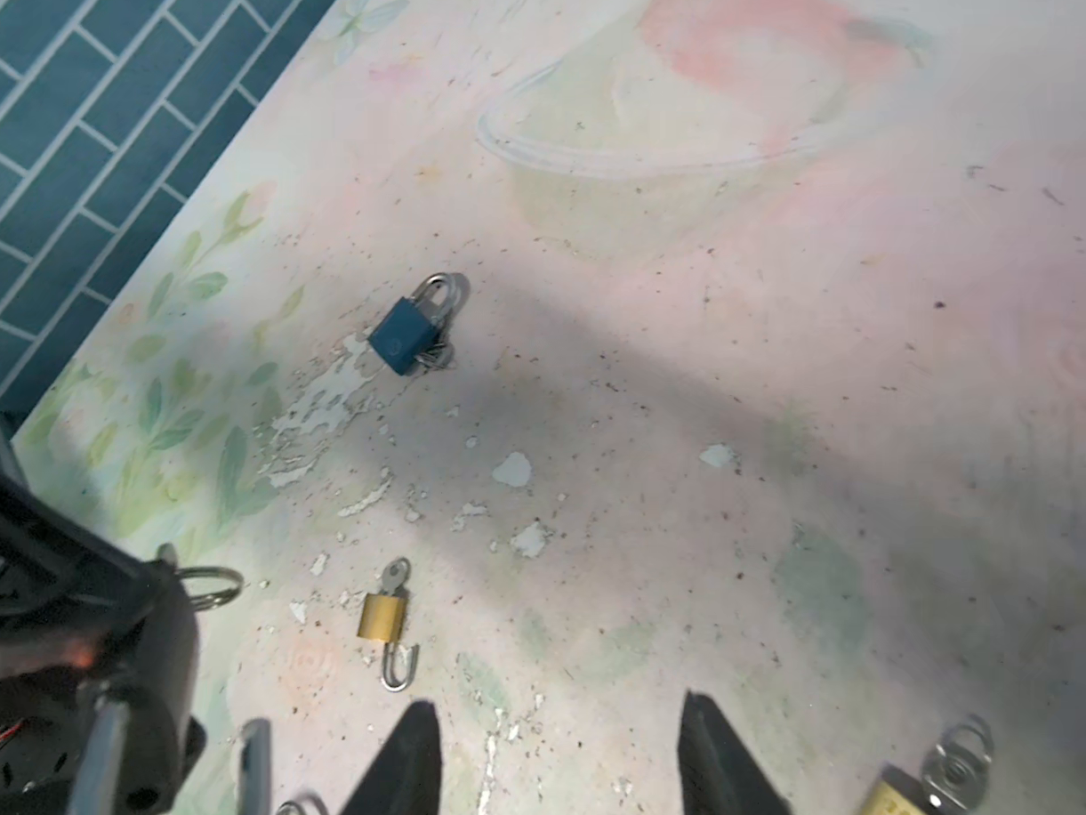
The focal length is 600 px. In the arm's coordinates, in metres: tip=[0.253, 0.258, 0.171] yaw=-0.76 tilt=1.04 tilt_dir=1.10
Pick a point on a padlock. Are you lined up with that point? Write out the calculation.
Padlock: pixel (406, 340)
Going straight down, the gripper lands at: (732, 736)
Gap right in the image: about -0.155 m
Gap up in the image: about 0.192 m
Image right, in the arm's axes = (cos(yaw), sin(yaw)) = (cos(-0.76), sin(-0.76)) = (0.725, -0.689)
Image up, in the arm's axes = (-sin(yaw), cos(yaw)) = (0.689, 0.725)
Move = gap right * image right + gap up * image up = -0.155 * (0.725, -0.689) + 0.192 * (0.689, 0.725) = (0.020, 0.246) m
New position = tip + move = (0.253, 0.258) + (0.020, 0.246) = (0.273, 0.504) m
Distance to move = sqrt(0.020^2 + 0.246^2) = 0.247 m
Lined up (within 0.02 m)? 0.247 >= 0.02, so no
